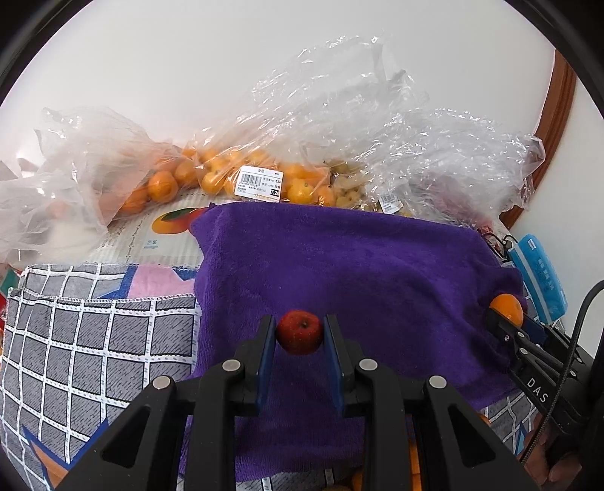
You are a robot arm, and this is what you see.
Estimate the camera's range to pixel (x=298, y=142).
Answer: Pixel (x=298, y=142) is at a depth of 24.3 cm.
I want to know how far pixel (x=410, y=109) is from pixel (x=298, y=142).
Answer: The distance from pixel (x=410, y=109) to pixel (x=298, y=142) is 15.9 cm.
Compute the depth of pixel (x=329, y=244) in camera coordinates.
Answer: Relative to the camera, pixel (x=329, y=244) sits at a depth of 23.0 cm.
How much distance separates the camera from pixel (x=266, y=216)?
Answer: Pixel (x=266, y=216) has a depth from the camera of 20.8 cm.
